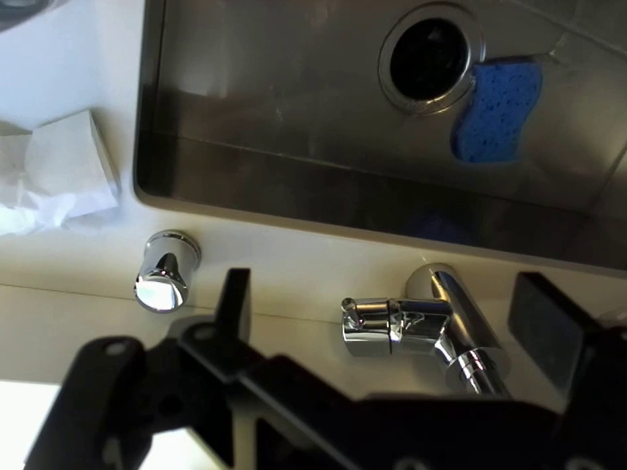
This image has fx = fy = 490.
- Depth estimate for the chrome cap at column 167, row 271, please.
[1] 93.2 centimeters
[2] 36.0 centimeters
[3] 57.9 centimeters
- [2] 36.0 centimeters
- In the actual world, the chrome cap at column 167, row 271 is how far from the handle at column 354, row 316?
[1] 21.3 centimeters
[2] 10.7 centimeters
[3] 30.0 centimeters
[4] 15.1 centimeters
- [4] 15.1 centimeters
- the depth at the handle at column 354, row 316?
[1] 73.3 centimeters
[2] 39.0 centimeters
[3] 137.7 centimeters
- [2] 39.0 centimeters
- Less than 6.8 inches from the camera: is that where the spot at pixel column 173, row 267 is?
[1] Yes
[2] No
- [2] No
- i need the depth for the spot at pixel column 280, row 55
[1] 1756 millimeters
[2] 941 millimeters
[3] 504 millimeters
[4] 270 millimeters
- [3] 504 millimeters
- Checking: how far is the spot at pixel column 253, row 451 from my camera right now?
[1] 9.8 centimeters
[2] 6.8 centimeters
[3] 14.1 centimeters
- [1] 9.8 centimeters
